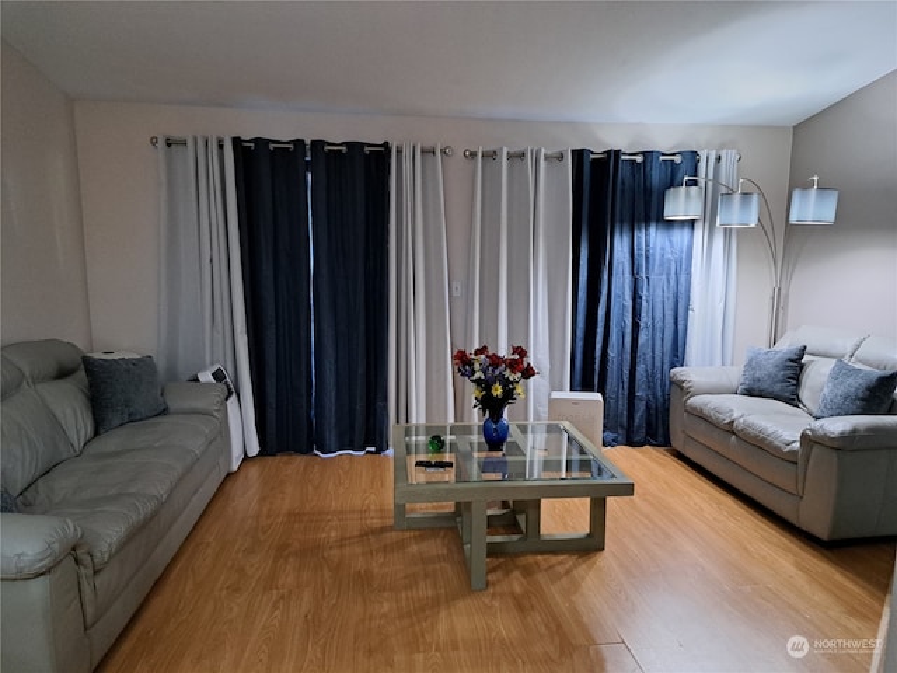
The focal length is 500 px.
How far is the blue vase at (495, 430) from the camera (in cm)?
256.6
